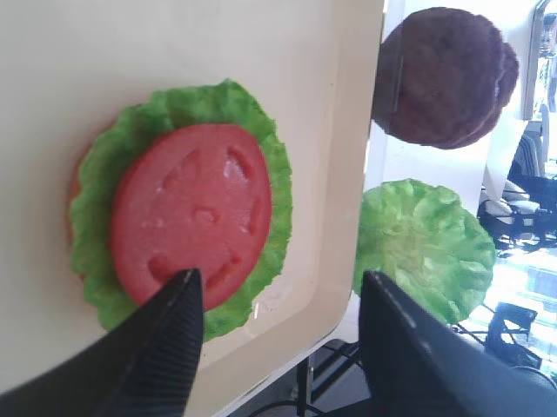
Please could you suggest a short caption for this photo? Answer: Gripper above sandwich ingredients
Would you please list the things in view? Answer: Tomato slice, lettuce, brown patties, cream tray or board, gripper fingers, cables
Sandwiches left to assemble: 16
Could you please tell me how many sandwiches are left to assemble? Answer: 16 sandwiches
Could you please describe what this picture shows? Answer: A dark two-fingered gripper is held above a cream-coloured tray or board with a tomato slice on lettuce, while brown patty-like items and another piece of lettuce lie on a white surface beside it.
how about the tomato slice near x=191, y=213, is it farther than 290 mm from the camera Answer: Nope.
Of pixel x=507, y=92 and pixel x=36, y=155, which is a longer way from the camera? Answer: Pixel x=507, y=92.
